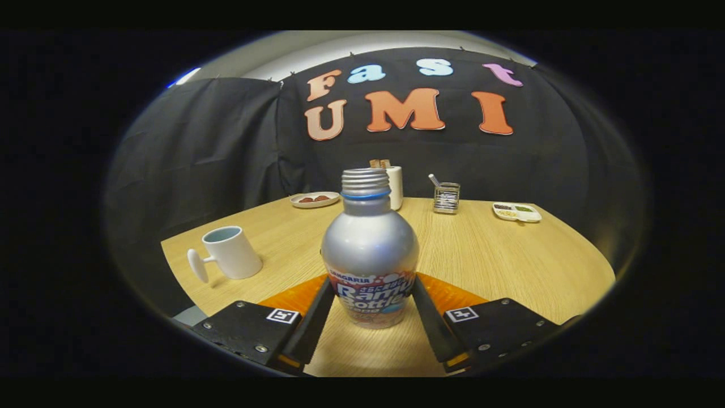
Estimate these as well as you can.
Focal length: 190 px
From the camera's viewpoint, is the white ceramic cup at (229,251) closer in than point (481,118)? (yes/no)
yes
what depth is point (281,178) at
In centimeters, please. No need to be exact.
That's 109 centimeters.
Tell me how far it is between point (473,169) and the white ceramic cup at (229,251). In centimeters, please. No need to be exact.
The distance is about 90 centimeters.
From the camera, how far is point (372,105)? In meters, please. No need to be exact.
Approximately 0.80 meters.
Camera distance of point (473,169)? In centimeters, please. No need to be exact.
I'd say 73 centimeters.
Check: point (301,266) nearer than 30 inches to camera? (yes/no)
yes
